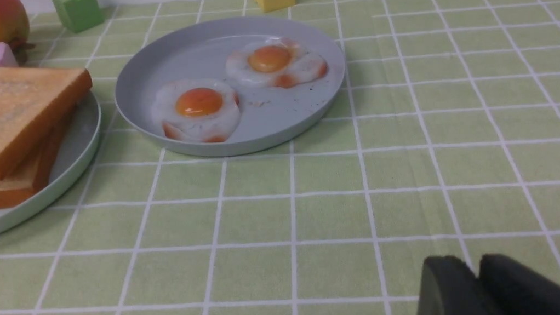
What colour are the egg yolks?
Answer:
Orange
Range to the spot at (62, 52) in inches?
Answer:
I'd estimate 19.5 in.
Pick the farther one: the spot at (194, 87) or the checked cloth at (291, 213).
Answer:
The spot at (194, 87) is more distant.
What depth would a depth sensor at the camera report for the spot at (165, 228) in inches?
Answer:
It's 12.3 in away.
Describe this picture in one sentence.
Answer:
A grey plate with two fried eggs and a plate of toasted bread sit on a pale green surface with a grid of white lines, with a few other objects partly visible at the top left and a dark gripper at the bottom right.
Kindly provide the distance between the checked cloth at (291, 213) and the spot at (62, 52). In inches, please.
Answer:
Around 12.6 in, point to point.
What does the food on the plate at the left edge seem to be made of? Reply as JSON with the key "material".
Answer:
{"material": "bread"}
